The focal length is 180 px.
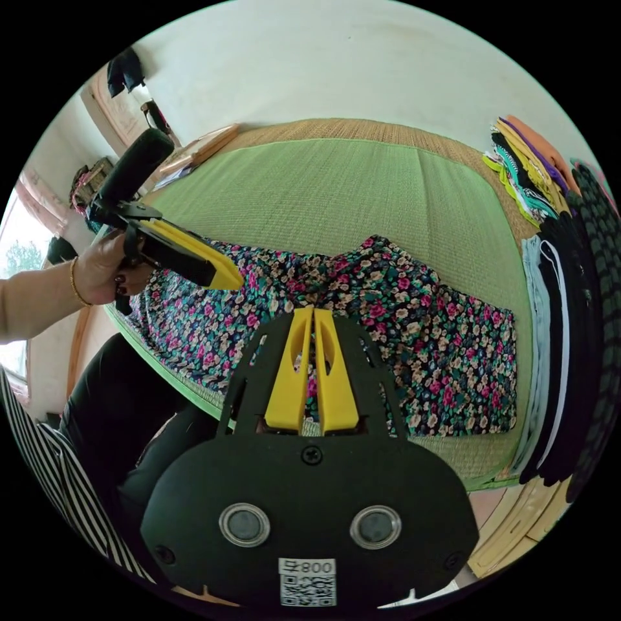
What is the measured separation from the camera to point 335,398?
68 millimetres

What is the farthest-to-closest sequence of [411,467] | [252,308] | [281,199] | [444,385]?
[281,199]
[252,308]
[444,385]
[411,467]

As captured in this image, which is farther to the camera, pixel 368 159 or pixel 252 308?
pixel 368 159

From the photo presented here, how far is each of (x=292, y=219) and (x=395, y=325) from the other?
275 millimetres

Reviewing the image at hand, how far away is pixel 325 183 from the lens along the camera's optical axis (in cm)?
34.9

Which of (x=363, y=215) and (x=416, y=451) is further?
(x=363, y=215)

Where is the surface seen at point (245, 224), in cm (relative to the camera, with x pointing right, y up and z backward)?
(-14.8, 20.1, -35.8)

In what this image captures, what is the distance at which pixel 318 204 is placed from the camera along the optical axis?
328 mm

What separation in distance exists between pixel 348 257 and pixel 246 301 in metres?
0.159

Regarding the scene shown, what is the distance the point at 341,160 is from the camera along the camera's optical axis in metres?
0.377

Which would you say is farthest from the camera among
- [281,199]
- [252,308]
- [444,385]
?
[281,199]

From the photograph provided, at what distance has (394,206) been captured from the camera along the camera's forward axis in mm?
294

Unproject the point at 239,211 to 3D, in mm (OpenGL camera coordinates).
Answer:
(-176, 249, -379)

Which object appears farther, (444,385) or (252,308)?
(252,308)

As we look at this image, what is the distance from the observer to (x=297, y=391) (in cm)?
7.0

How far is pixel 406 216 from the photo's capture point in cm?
28.1

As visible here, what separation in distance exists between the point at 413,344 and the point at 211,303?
29.6 cm

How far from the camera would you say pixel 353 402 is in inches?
2.61

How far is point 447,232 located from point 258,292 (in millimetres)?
343

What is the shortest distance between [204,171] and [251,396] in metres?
0.889

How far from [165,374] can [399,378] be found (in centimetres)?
35.2

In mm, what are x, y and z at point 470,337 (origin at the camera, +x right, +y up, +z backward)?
(213, -28, -193)

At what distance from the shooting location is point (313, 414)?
18.7 centimetres
